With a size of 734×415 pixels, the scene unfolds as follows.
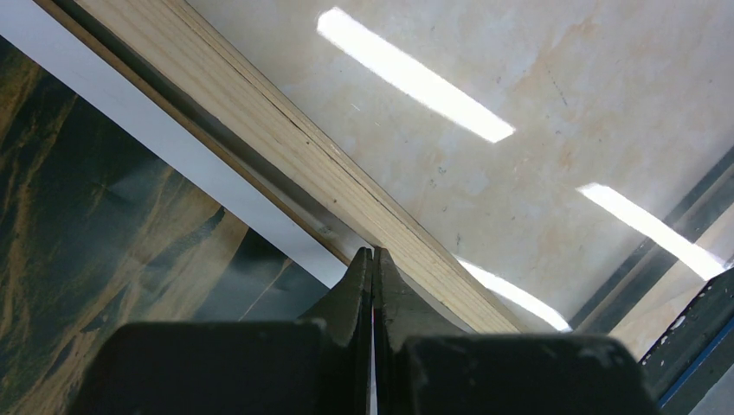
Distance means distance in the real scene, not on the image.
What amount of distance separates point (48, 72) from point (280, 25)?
6.9 centimetres

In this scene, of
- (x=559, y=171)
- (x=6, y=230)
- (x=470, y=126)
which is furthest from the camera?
(x=559, y=171)

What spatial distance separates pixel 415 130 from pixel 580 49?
90 millimetres

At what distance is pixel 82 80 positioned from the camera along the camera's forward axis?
108 millimetres

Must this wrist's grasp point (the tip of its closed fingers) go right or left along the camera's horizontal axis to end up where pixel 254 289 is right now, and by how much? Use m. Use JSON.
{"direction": "left", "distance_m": 0.049}

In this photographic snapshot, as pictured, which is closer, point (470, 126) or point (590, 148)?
point (470, 126)

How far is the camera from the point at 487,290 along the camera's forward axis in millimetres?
207

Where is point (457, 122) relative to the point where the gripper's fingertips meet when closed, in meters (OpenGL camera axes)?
(0.037, 0.057, -0.015)

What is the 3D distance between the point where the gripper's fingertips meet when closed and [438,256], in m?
0.046

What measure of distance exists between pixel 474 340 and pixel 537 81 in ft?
0.556

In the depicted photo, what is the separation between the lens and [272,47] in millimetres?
128

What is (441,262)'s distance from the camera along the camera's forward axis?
18.3 cm

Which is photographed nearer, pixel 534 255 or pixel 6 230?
pixel 6 230

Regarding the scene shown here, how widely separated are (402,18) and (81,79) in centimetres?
10.7

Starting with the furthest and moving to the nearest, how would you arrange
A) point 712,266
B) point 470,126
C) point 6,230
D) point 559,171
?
1. point 712,266
2. point 559,171
3. point 470,126
4. point 6,230

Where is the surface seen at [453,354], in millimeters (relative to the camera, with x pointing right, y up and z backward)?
(7, -12, -32)

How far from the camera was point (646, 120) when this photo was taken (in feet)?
0.672

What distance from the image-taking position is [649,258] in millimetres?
243

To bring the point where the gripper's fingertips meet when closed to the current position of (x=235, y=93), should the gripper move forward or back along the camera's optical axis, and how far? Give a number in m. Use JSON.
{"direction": "back", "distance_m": 0.023}

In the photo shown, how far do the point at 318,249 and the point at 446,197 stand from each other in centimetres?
6.5

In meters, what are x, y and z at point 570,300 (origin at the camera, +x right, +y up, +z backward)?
(0.126, -0.059, -0.237)

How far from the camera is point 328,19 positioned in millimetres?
132

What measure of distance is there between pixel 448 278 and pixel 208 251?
0.112 m

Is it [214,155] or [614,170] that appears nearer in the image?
[214,155]

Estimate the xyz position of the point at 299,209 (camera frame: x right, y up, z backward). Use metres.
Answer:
(-0.030, -0.001, -0.150)

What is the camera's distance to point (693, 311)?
0.300 m

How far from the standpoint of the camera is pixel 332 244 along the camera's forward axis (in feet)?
0.527
